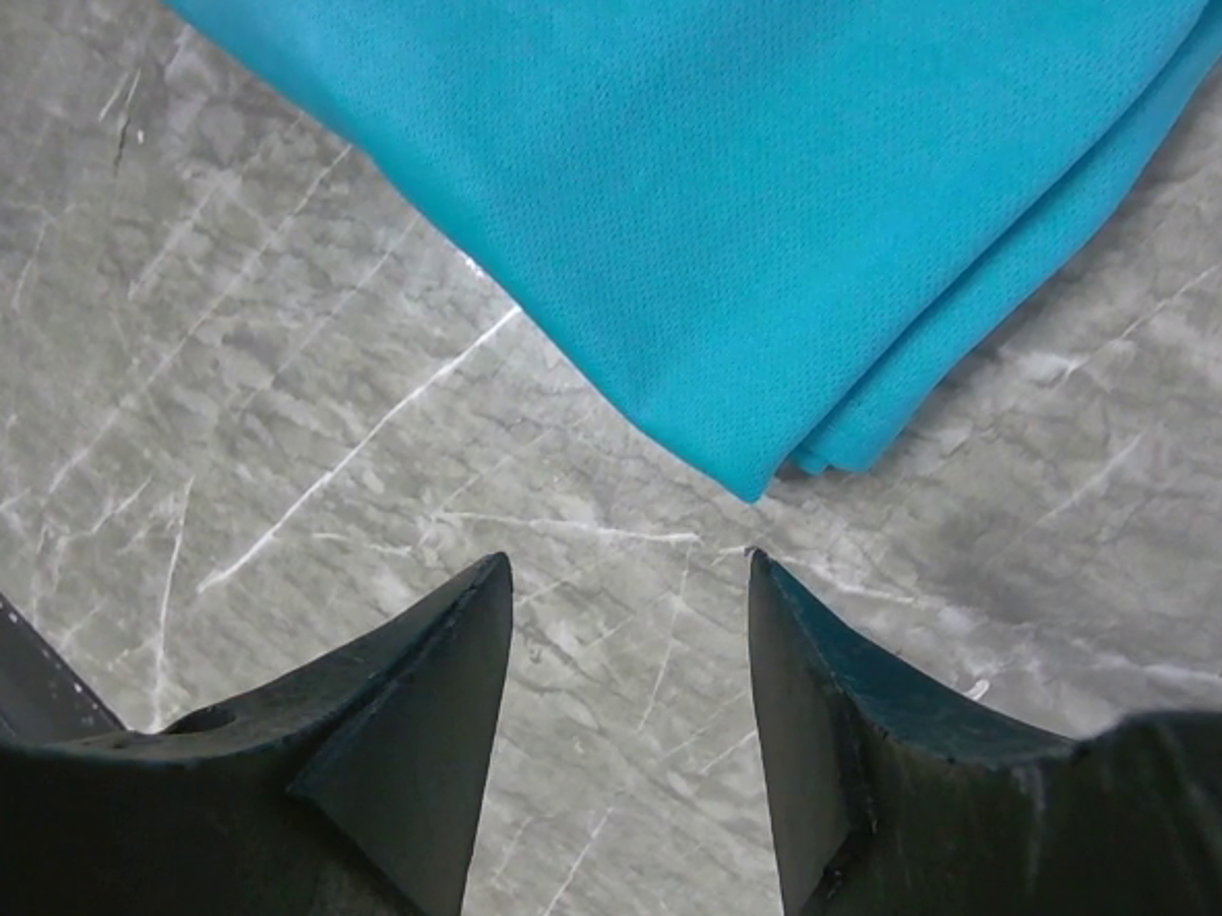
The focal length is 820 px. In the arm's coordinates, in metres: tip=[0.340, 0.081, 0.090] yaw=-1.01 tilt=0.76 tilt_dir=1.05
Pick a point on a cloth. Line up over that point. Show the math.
Cloth: at (766, 201)
Going straight down, the gripper lands at: (730, 504)
Error right in the picture ≈ 0.009 m
Error up in the picture ≈ 0.070 m
Picture right, in the arm's axes = (cos(yaw), sin(yaw)) = (cos(-1.01), sin(-1.01)) = (0.532, -0.847)
Picture up, in the arm's axes = (-sin(yaw), cos(yaw)) = (0.847, 0.532)
Move = error right × picture right + error up × picture up = 0.009 × (0.532, -0.847) + 0.070 × (0.847, 0.532) = (0.064, 0.030) m
Goal = tip + move = (0.340, 0.081) + (0.064, 0.030) = (0.404, 0.111) m
Distance to move = √(0.064² + 0.030²) = 0.071 m
Lined up to begin with (within 0.02 m)? 0.071 ≥ 0.02, so no
